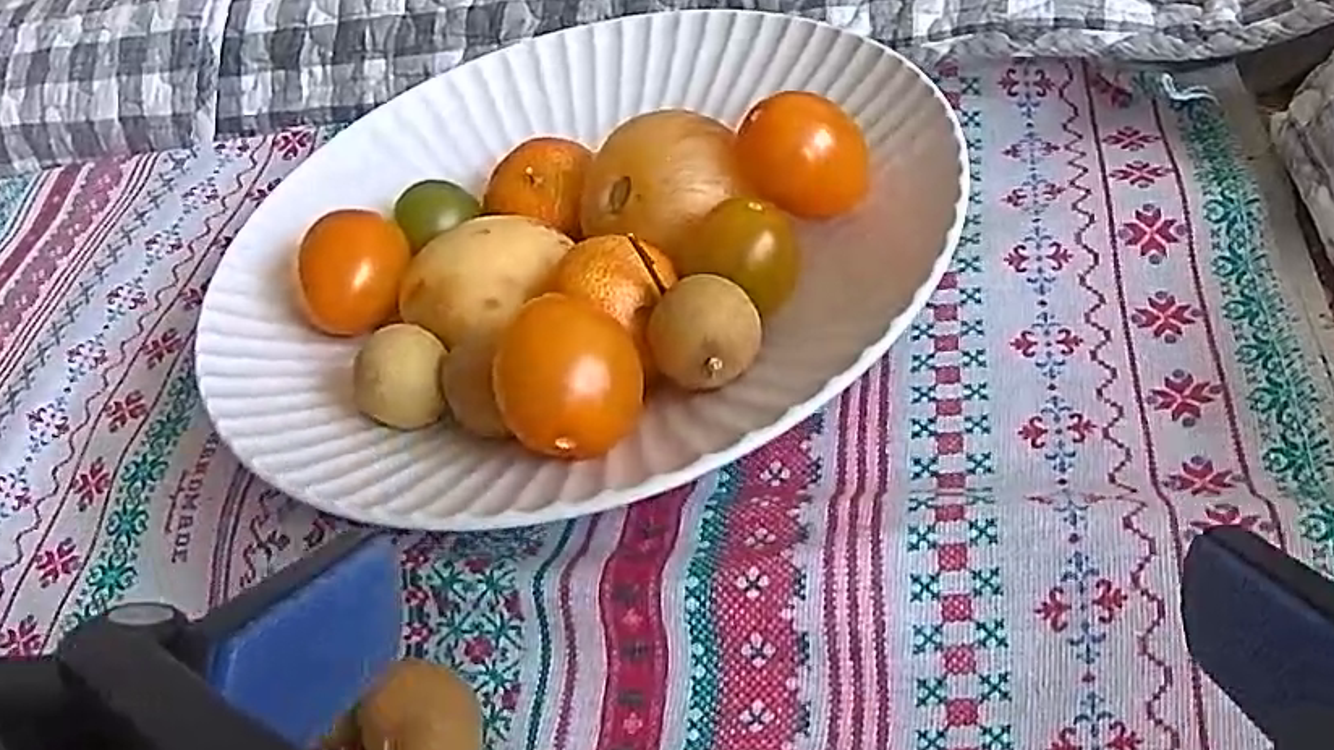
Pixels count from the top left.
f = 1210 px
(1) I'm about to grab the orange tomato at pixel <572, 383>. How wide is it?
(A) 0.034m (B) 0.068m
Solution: A
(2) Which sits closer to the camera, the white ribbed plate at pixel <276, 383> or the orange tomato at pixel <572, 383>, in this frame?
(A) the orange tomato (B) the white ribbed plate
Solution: A
